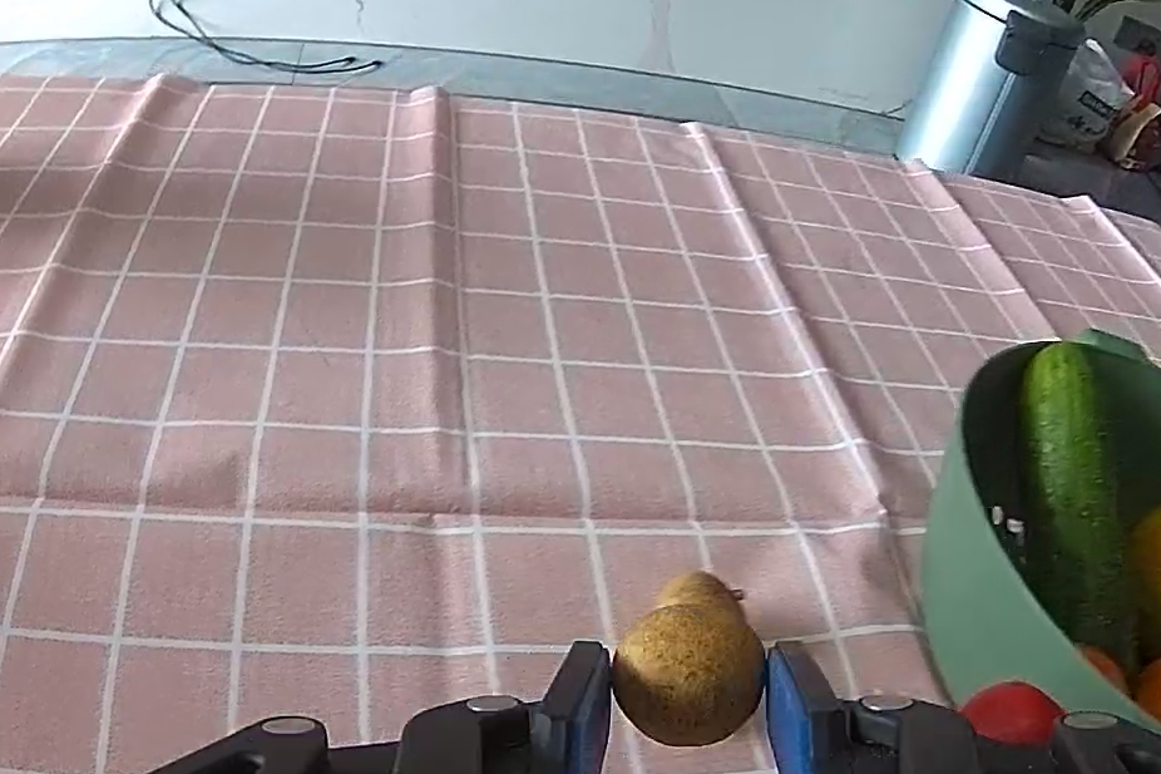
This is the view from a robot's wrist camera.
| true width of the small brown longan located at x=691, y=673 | 0.024 metres |
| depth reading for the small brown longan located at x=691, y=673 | 0.146 metres |
